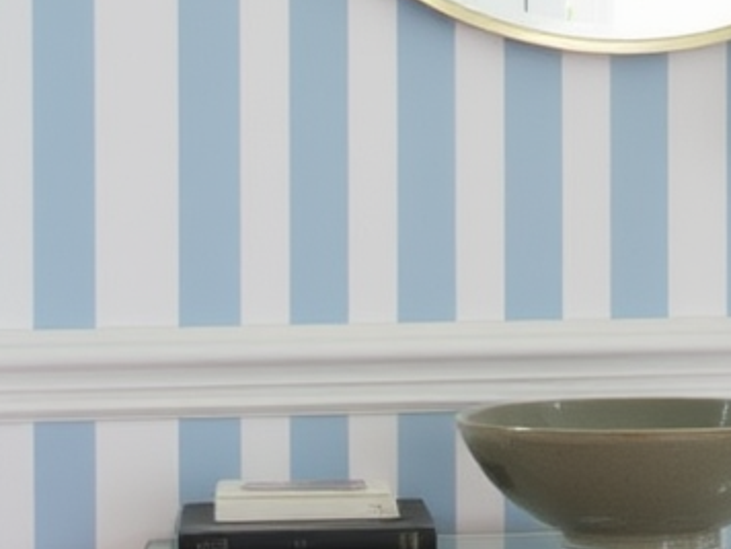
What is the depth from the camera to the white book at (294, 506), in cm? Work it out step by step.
Edges: (213, 502), (398, 502)
True size parallel to the image plane ≈ 18.4 cm
Apparent size = 398 - 213 = 185 px
Focal length ≈ 2600 px
Depth = focal length · true size / apparent size = 2600 · 18.4 / 185 = 258.6 cm
